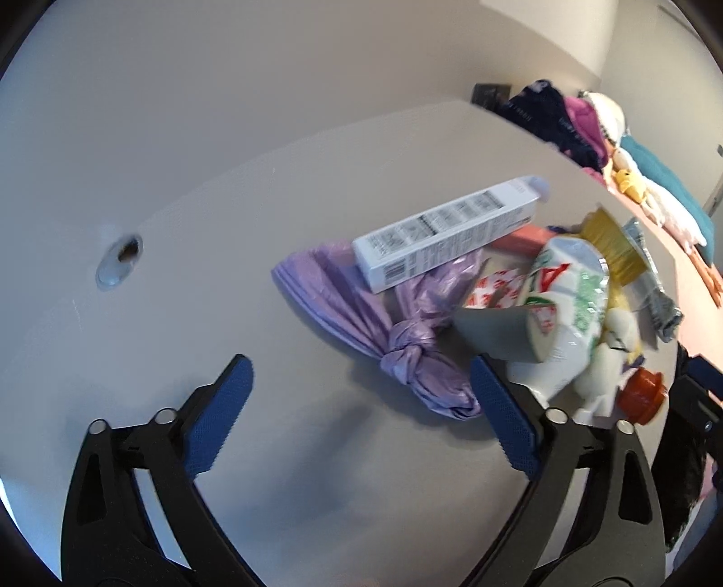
**Question:** Need the farther of point (583, 333) and point (187, 235) from the camera.
**Answer:** point (187, 235)

**Question:** Would point (307, 472) be more than 7 cm from the camera in this shot? Write 1 for yes and 0 for no.
**Answer:** 1

**Question:** Estimate the camera's range to point (305, 438). Report lengths in centimetres.
**Answer:** 12.9 cm

**Question:** Let me check the distance from point (305, 438) to point (429, 486). Report lengths in centimetres.
**Answer:** 7.1 cm

**Question:** Say whether point (240, 443) is located less than 30 cm from the camera that shot this. Write 1 for yes and 0 for no.
**Answer:** 1

**Question:** what is distance of point (429, 486) to the camera
Report lengths in centimetres.
**Answer:** 11.5 cm

**Question:** How far away from the viewer does point (133, 382) sit? Report lengths in centimetres.
**Answer:** 13.4 cm

**Question:** How far would I have to move to get from point (307, 472) to point (187, 235) in a straight line? Report lengths in centimetres.
**Answer:** 20.8 cm

